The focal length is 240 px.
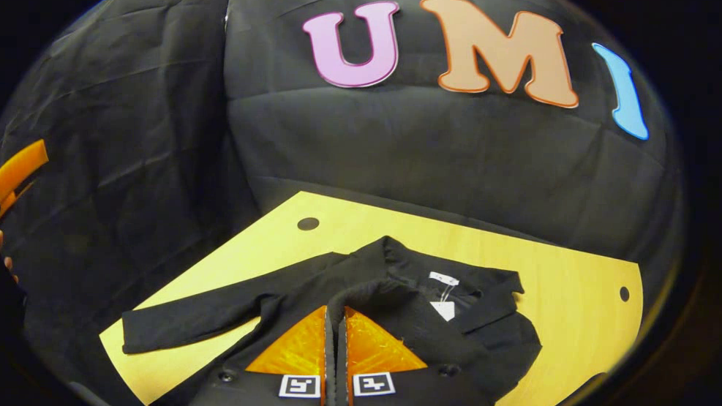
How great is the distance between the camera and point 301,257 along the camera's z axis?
0.445 m

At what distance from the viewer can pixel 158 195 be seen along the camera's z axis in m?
0.622

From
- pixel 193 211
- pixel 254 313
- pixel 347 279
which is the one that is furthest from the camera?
pixel 193 211

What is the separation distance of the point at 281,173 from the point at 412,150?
49.4cm

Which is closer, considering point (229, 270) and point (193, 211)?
point (229, 270)

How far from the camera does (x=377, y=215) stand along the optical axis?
584 millimetres

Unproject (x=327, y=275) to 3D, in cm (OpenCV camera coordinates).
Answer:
(-5.4, 13.5, 37.9)

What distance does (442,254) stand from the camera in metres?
0.437

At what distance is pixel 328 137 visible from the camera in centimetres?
69.2

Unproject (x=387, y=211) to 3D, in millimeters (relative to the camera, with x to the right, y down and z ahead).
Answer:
(67, 23, 602)

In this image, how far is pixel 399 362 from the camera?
3.01 inches

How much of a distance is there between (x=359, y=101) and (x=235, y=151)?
2.039 feet

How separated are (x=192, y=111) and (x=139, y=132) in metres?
0.228

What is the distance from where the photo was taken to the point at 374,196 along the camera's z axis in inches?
28.26

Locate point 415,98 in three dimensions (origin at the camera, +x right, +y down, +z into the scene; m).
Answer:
(0.139, -0.291, 0.531)

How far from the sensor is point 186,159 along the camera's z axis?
70.4 centimetres

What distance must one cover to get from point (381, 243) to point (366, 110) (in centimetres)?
39.8

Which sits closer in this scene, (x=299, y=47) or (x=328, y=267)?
(x=328, y=267)

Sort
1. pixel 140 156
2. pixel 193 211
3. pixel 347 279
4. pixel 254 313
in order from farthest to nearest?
1. pixel 193 211
2. pixel 140 156
3. pixel 347 279
4. pixel 254 313

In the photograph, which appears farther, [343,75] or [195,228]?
[195,228]

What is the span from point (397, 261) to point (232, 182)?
842mm

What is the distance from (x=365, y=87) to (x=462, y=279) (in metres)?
0.547

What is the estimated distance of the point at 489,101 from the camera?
0.450 m
